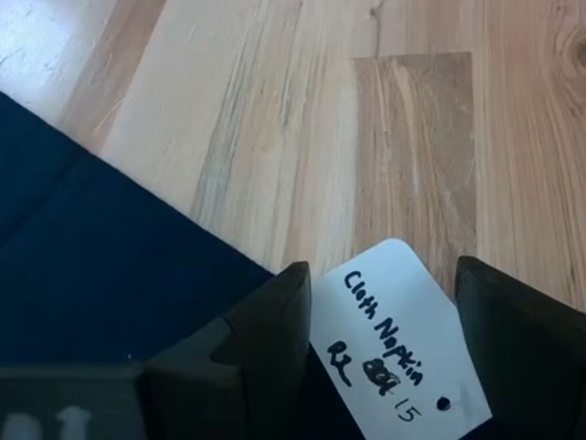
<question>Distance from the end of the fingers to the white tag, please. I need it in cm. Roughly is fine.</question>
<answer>roughly 1 centimeter</answer>
